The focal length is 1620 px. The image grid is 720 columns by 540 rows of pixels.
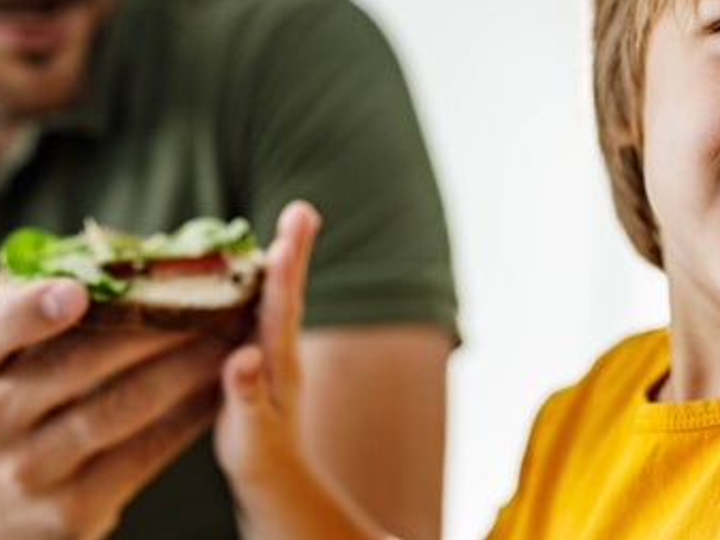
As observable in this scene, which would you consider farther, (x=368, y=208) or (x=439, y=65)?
(x=439, y=65)

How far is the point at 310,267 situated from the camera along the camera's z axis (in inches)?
54.8

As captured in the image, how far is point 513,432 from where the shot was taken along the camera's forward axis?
5.71 m

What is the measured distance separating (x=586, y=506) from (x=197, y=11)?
0.89 metres

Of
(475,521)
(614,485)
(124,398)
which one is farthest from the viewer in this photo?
(475,521)

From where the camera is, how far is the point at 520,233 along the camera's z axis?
590 cm

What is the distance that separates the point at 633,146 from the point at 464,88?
4.92m

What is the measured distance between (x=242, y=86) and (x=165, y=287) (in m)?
0.41

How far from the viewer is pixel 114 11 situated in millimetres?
1600

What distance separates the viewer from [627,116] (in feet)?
2.84

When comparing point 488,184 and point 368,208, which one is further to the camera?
point 488,184

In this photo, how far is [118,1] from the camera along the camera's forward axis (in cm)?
161

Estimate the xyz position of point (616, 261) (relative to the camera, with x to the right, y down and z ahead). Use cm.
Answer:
(92, -3, 586)

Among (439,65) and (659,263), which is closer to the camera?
(659,263)

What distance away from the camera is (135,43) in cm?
158

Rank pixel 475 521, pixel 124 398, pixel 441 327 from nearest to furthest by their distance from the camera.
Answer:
pixel 124 398 → pixel 441 327 → pixel 475 521

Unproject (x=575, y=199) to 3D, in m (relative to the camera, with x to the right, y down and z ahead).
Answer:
(0.78, -0.25, 5.85)

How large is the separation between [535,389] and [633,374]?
5.01 metres

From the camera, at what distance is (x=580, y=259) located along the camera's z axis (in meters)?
5.87

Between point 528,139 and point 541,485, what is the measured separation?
496cm

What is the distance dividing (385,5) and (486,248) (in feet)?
3.18

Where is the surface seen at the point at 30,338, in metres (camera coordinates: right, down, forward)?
(-0.22, 0.04, 1.05)

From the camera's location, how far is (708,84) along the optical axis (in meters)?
0.73
